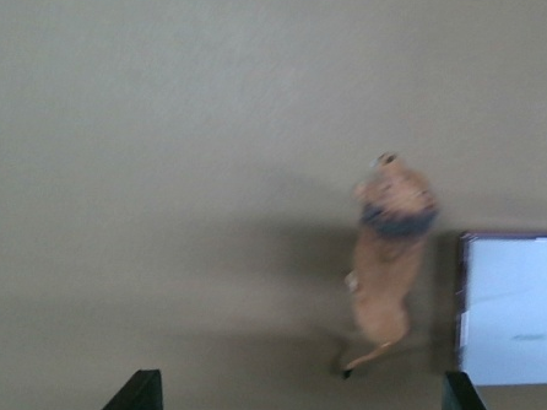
Which would be the incorrect pick if the instruction was 'take the one on the left in this view', the whole lion or the phone?
a. the phone b. the whole lion
a
Copying the photo's arrangement of the phone and the whole lion onto a shelf, which side would the whole lion occupy, right or left?
a. left b. right
a
